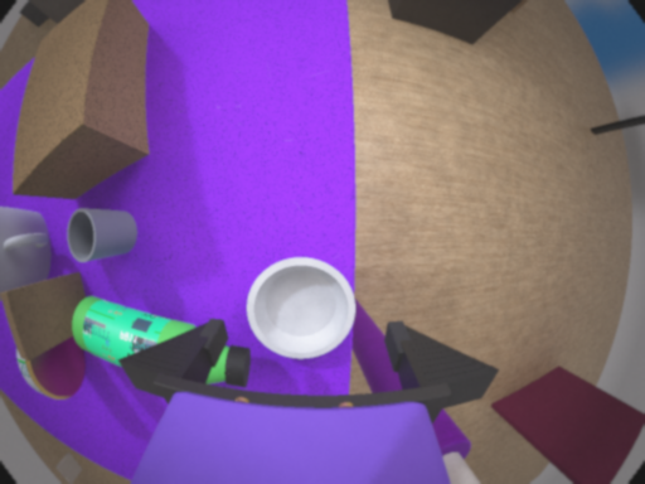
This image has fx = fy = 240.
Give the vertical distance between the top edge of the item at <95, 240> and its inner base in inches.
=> 1.8 in
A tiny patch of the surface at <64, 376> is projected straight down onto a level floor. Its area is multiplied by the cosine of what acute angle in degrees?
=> 90 degrees
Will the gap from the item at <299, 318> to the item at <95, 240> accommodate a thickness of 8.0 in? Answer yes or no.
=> no
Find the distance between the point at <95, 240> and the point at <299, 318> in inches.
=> 6.1 in
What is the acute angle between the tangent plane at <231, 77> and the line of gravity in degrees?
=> 90 degrees
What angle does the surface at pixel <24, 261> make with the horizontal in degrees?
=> 86 degrees
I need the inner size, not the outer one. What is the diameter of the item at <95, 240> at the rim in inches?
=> 1.3 in
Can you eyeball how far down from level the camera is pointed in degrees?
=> 83 degrees
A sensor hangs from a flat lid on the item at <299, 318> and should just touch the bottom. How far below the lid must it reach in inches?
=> 0.6 in
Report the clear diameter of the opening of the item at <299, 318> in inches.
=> 2.5 in
